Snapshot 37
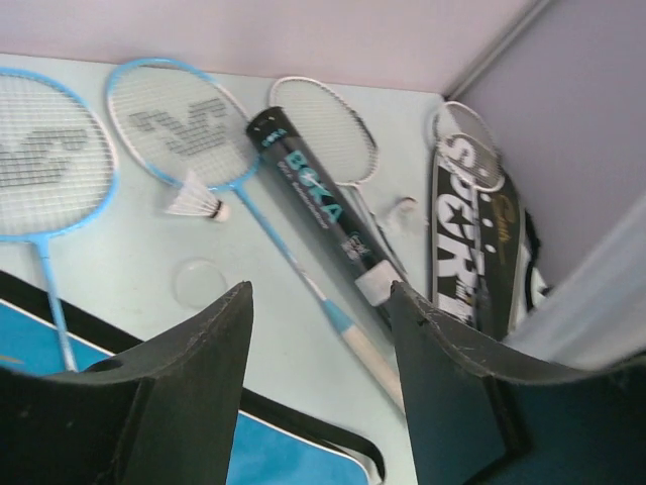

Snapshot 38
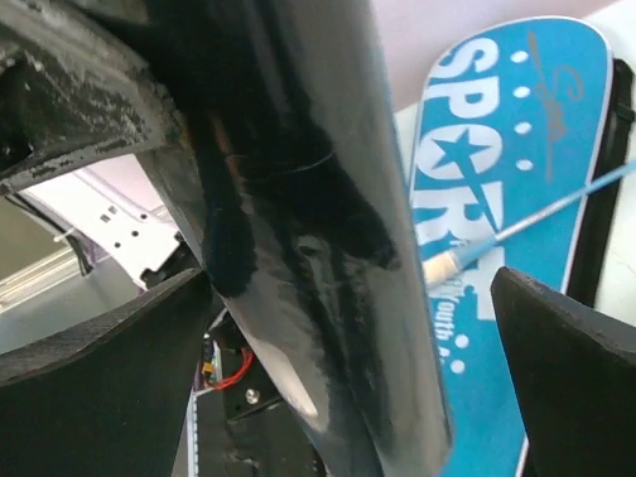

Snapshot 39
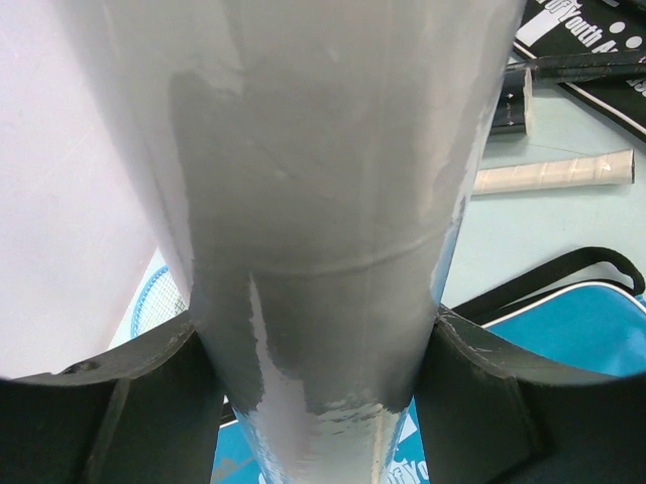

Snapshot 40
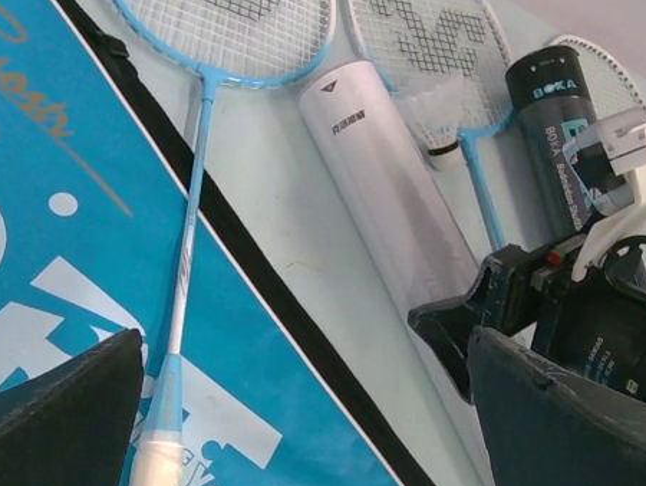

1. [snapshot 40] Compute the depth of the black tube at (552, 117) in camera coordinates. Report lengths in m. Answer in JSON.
{"result_m": 0.507}
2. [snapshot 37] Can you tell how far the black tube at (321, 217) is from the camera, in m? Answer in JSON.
{"result_m": 0.544}
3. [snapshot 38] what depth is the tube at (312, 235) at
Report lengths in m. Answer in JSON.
{"result_m": 0.118}
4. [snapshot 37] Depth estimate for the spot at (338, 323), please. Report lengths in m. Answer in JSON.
{"result_m": 0.531}
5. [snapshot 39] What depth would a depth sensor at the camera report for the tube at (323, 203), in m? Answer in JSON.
{"result_m": 0.060}
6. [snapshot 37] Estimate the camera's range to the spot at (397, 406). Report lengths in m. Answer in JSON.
{"result_m": 0.529}
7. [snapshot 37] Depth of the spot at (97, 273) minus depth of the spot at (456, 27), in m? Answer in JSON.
{"result_m": -0.343}
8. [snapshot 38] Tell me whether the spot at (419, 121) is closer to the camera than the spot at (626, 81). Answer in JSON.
{"result": false}
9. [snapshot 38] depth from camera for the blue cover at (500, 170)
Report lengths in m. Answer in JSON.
{"result_m": 0.541}
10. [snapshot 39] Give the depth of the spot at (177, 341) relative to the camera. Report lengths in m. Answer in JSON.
{"result_m": 0.090}
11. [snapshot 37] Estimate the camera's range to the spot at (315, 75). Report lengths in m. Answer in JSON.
{"result_m": 0.750}
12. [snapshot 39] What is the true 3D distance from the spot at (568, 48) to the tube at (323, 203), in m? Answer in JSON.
{"result_m": 0.476}
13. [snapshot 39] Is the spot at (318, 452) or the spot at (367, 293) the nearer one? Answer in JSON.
{"result": "spot at (367, 293)"}
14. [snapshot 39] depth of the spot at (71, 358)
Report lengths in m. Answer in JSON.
{"result_m": 0.659}
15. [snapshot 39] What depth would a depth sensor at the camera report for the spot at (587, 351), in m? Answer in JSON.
{"result_m": 0.322}
